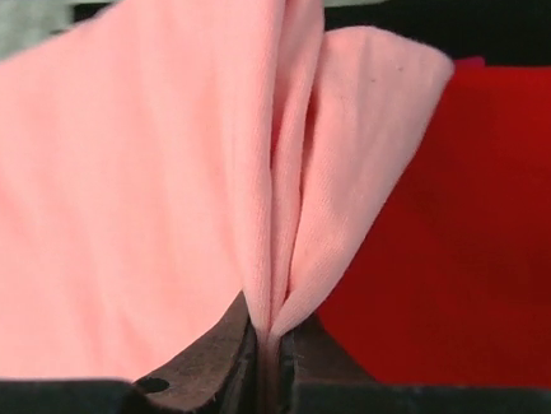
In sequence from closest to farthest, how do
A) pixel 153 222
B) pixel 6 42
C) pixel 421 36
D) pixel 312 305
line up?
pixel 312 305 < pixel 153 222 < pixel 421 36 < pixel 6 42

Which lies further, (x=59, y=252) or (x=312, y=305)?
(x=59, y=252)

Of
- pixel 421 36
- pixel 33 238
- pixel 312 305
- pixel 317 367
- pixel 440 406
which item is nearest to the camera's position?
pixel 440 406

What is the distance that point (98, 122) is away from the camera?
20.3 cm

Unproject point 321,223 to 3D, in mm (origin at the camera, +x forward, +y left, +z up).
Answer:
(110, -10, -4)

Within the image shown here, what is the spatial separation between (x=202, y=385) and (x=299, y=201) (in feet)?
0.16

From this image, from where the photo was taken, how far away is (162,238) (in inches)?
7.48

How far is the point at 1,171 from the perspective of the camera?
222 mm

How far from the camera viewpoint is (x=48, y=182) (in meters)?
0.21

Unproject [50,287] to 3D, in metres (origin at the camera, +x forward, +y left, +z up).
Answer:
(0.211, 0.094, -0.034)

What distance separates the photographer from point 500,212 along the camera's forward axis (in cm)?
20.7

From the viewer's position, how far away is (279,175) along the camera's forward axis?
0.11 meters

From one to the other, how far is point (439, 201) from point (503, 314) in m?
0.06

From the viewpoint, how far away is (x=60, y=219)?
0.21m

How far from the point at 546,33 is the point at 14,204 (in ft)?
0.89

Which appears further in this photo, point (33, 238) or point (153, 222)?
point (33, 238)

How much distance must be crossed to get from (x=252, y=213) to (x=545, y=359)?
17.1 cm

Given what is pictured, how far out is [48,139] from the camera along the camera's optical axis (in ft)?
0.70

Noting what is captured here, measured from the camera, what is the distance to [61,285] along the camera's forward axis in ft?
0.69

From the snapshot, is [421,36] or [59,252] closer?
[59,252]

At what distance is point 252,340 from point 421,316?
0.13 meters

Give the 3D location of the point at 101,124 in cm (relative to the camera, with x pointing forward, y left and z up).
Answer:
(20.3, 6.9, 3.3)

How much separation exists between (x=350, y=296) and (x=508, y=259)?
0.07m
